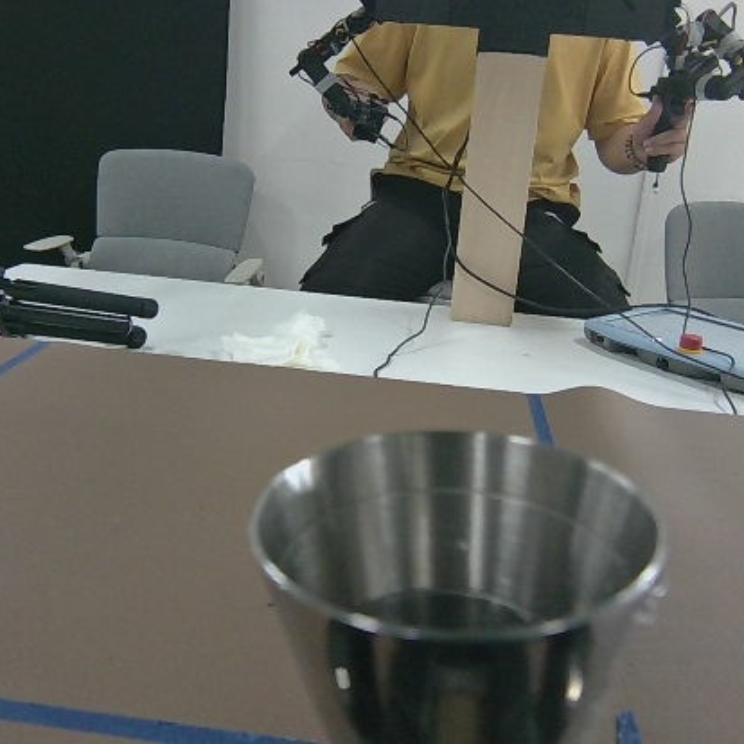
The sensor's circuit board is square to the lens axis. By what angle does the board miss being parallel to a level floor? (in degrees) 71
